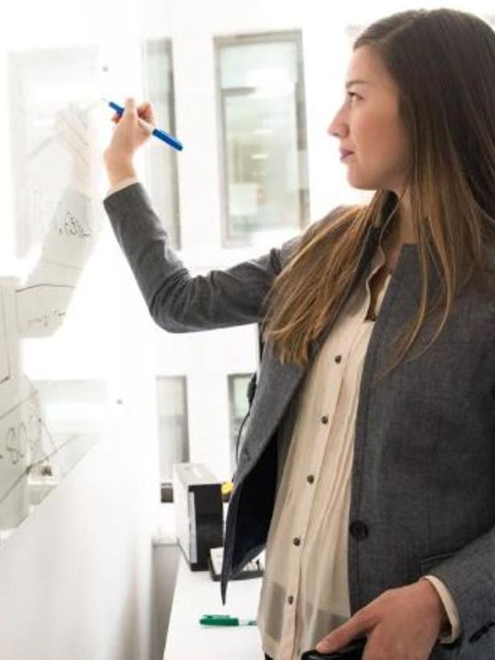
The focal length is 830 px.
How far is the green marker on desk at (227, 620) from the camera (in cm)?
149.7
